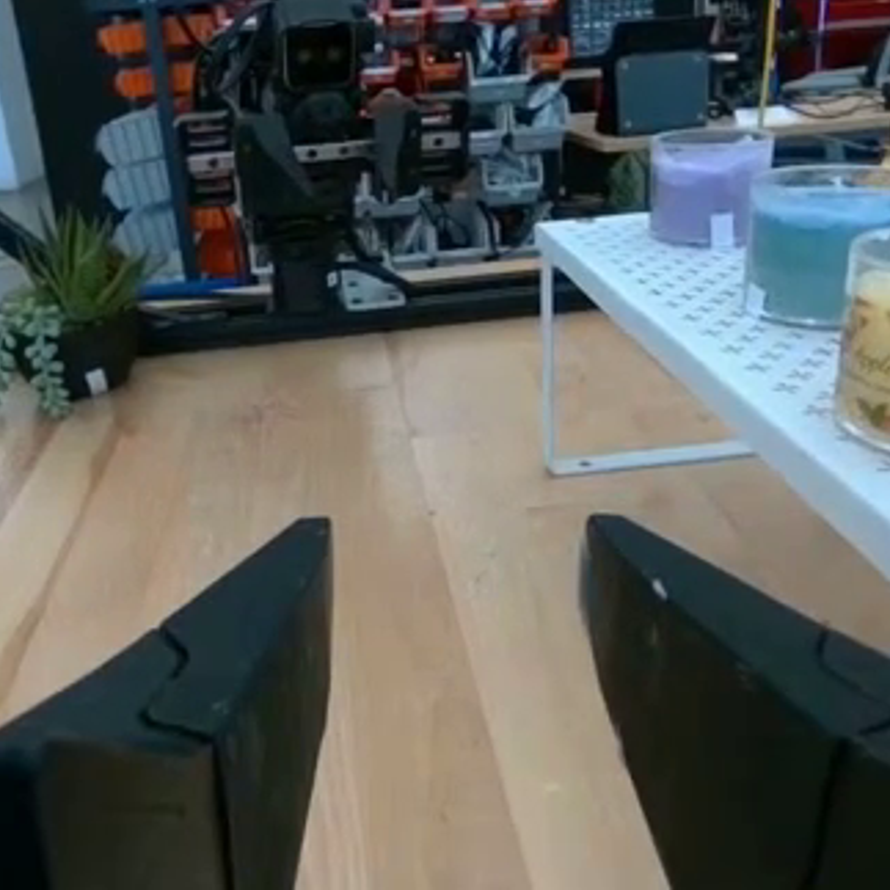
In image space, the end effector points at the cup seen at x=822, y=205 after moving up.
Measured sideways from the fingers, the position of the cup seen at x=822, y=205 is 13 cm right.
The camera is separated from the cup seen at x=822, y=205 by 27 cm.
